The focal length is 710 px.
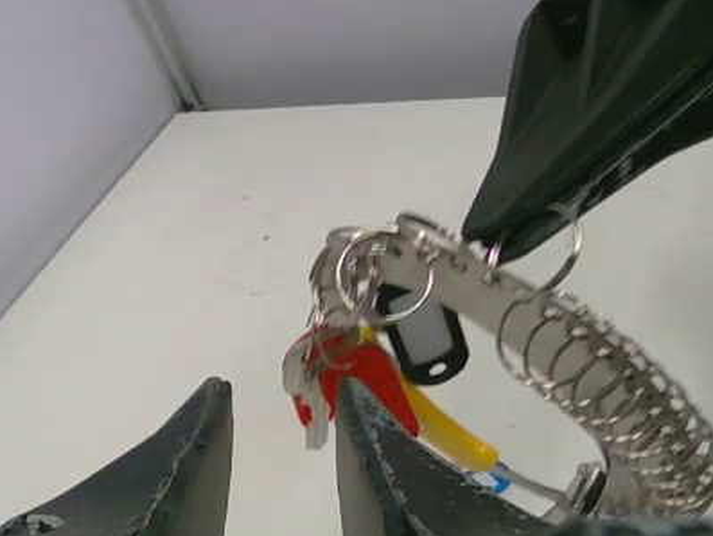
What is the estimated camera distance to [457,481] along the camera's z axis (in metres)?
0.09

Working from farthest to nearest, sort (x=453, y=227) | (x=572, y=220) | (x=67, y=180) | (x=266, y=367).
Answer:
(x=67, y=180), (x=453, y=227), (x=266, y=367), (x=572, y=220)

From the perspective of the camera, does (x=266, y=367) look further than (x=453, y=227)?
No

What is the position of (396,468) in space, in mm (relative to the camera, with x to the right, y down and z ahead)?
(5, 27, 93)

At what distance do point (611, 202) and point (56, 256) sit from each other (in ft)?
1.85

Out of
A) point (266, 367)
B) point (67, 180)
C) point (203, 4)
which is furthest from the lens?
point (203, 4)

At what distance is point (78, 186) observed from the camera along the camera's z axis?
81.8 cm

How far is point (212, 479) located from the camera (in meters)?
0.10

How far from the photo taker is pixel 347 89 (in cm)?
86.8

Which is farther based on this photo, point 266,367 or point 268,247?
point 268,247

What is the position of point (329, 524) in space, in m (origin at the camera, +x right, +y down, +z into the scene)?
(-0.017, 0.162, 0.439)

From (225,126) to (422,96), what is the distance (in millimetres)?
237

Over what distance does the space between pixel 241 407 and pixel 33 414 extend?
203mm

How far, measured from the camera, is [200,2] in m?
0.86

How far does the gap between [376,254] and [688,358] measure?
35.6 centimetres

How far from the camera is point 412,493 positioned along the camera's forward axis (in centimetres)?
8.5

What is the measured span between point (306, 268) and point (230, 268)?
0.258ft

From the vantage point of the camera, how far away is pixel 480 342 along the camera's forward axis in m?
0.51

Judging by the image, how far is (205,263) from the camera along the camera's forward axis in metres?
0.67

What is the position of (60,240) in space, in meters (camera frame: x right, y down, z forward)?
(-0.343, -0.033, 0.789)

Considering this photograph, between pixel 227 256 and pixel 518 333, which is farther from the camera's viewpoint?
pixel 227 256

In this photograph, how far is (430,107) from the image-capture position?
2.477ft

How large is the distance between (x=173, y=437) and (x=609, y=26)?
0.471 ft
